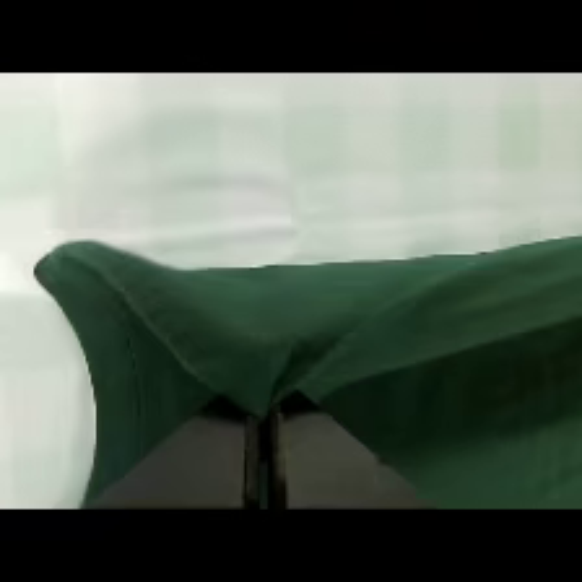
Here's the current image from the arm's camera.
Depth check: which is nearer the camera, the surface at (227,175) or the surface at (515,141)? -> The surface at (227,175).
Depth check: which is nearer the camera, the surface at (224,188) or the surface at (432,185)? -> The surface at (224,188).
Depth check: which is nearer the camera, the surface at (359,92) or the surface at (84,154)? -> The surface at (84,154).
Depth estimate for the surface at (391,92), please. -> 35.3cm.
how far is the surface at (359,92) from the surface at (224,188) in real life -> 9.7cm.
